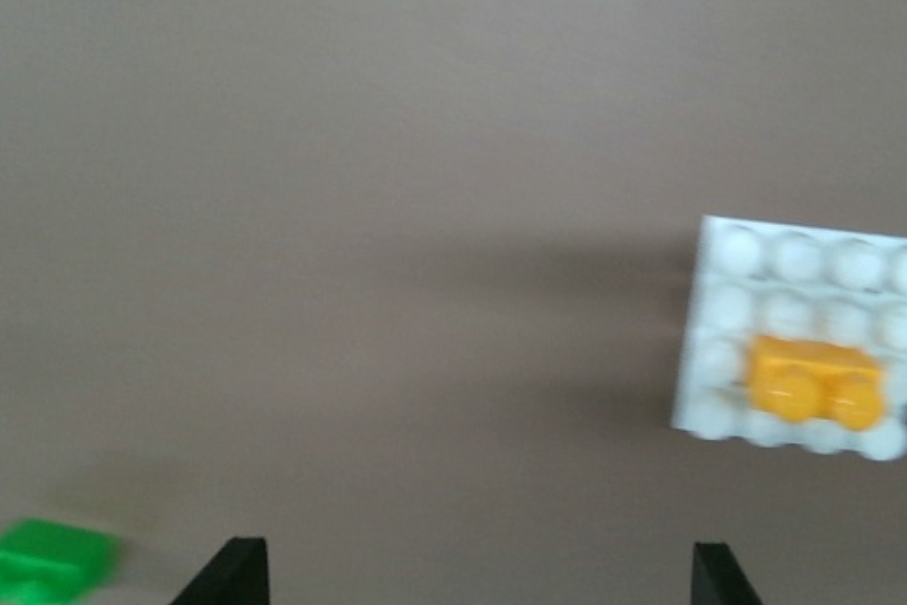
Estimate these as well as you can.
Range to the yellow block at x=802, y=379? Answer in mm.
Roughly 366 mm.
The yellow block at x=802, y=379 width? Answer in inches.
My estimate is 1.6 in.
